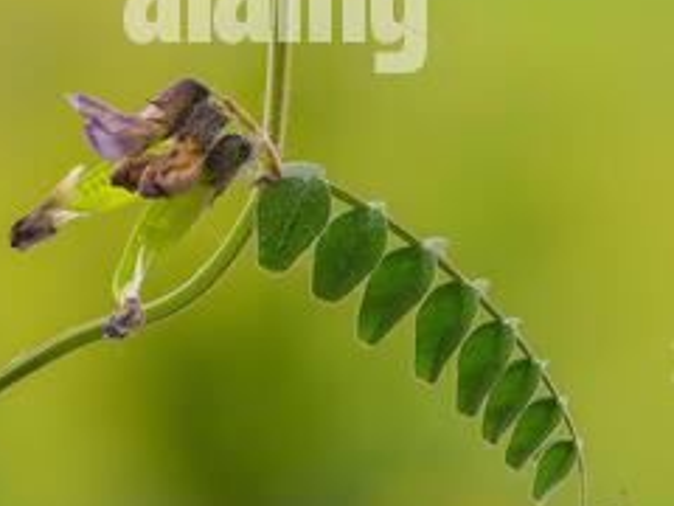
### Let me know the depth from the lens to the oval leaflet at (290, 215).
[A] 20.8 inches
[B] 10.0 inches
A

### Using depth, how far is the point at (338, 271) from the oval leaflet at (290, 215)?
0.5 inches.

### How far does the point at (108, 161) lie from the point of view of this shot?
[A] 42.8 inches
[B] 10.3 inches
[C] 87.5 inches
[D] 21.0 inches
D

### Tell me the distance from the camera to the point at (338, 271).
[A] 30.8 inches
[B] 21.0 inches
B

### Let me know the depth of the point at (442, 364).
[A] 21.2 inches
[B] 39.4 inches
A

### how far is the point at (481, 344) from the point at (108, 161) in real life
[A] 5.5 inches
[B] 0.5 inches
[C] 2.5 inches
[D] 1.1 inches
C

